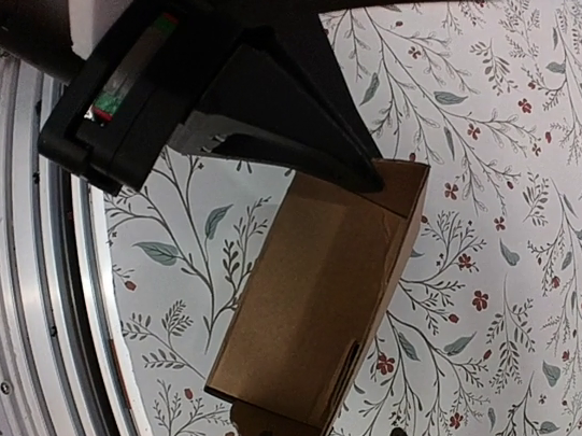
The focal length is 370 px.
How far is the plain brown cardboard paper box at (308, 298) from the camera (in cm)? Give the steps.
True span ≈ 6.0 cm
Opposite edges: (252, 273), (375, 329)
Span in the image = √((375 − 252)² + (329 − 273)²) = 135 px
Distance = focal length × true span ÷ span in the image = 370 × 6.0 ÷ 135 = 16.4 cm
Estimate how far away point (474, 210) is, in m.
0.286
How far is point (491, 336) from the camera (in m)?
0.286
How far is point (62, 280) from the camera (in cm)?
22.7
